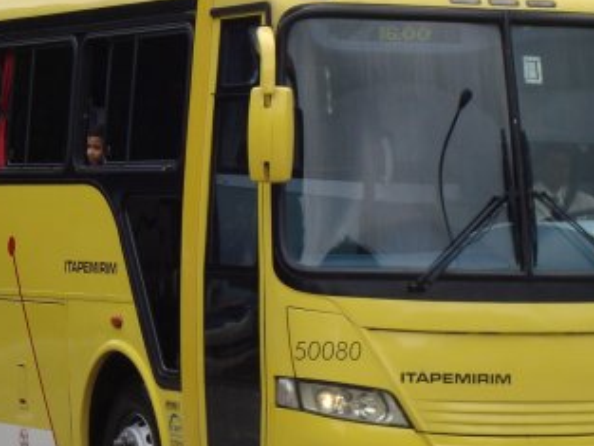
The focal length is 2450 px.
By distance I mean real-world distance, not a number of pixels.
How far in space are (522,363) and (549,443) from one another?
0.41 m

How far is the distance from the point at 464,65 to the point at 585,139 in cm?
73

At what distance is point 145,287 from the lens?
1327 cm

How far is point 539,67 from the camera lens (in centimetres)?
1242

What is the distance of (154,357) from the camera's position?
43.0 feet

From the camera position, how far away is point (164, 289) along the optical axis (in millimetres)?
13090

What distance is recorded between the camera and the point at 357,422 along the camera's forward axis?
1165 centimetres

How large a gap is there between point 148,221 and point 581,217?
2463 mm

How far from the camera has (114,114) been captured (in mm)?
13891

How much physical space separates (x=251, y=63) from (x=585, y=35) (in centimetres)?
172

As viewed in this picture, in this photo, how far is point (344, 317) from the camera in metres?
11.7

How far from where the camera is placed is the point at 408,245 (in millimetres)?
11902

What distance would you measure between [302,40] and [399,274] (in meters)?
1.27

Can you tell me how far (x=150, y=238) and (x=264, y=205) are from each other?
4.49 ft

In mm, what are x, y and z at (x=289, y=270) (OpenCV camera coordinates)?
(-37, 231, 11924)

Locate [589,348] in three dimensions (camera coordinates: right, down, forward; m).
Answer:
(1.43, 0.61, 12.03)

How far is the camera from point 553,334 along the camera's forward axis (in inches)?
470

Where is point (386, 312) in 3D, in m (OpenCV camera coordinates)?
(0.43, 0.43, 11.75)
